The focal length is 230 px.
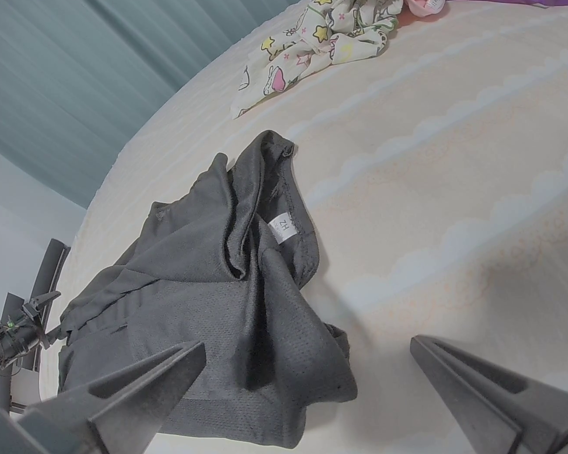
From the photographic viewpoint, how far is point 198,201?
0.212 m

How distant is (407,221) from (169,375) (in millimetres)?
125

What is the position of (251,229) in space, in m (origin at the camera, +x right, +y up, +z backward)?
(-0.022, -0.002, -0.154)

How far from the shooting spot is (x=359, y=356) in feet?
0.298

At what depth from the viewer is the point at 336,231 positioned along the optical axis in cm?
13.0

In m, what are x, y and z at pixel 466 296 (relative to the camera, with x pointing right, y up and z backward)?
(0.078, -0.030, -0.076)

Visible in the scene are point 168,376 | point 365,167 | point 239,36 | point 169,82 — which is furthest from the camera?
point 169,82

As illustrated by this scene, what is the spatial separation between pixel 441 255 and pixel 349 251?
0.156 ft

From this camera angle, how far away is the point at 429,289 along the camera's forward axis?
0.087m

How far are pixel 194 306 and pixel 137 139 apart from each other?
120.5 centimetres

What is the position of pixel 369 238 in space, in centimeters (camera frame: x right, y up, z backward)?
(4.6, -0.6, -11.6)

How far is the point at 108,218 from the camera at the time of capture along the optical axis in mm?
520

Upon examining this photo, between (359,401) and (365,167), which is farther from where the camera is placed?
(365,167)

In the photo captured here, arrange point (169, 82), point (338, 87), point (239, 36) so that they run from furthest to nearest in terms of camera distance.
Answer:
point (169, 82) > point (239, 36) > point (338, 87)

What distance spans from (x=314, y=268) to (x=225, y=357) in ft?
0.246

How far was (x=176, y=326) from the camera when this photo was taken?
0.155 metres

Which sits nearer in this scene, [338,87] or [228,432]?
[228,432]

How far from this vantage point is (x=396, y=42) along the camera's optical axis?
19.3 cm

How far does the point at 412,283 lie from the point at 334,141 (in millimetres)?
121

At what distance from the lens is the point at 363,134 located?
15.3cm

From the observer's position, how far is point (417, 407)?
67mm

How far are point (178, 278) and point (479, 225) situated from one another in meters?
0.212
